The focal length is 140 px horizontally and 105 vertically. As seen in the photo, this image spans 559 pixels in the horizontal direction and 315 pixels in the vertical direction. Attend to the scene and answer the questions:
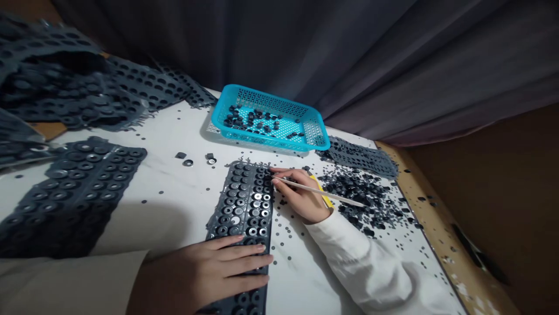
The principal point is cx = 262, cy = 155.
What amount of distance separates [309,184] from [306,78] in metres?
0.338

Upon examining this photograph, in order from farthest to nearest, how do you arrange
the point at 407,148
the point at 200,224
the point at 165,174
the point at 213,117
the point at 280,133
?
the point at 407,148, the point at 280,133, the point at 213,117, the point at 165,174, the point at 200,224

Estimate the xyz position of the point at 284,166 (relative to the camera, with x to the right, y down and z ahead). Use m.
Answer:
(0.052, 0.036, 0.323)

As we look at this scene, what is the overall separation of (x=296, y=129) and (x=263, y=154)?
17.9cm

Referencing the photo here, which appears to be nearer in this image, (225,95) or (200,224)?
(200,224)

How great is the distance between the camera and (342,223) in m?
0.211

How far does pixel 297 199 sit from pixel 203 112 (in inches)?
12.89

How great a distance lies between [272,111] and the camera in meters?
0.413

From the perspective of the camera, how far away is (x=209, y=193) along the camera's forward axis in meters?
0.236

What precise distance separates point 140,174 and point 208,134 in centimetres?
15.4

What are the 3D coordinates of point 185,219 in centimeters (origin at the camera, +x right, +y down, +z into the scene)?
(-11.6, 12.7, 20.3)

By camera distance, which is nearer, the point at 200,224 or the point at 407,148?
the point at 200,224

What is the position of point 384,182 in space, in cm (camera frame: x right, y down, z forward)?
(37.9, 11.5, 42.3)

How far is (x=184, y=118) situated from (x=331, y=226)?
15.35 inches

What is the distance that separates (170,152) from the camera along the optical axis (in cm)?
25.4

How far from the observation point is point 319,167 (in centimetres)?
36.3

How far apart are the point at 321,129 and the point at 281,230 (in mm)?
325

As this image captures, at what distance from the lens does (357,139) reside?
52.2 cm

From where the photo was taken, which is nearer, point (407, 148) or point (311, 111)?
point (311, 111)

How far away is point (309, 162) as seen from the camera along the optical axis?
36.1 cm

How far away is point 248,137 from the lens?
0.328 m

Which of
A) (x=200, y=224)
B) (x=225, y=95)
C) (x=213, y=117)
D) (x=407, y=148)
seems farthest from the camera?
(x=407, y=148)

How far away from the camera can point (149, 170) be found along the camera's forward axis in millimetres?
227
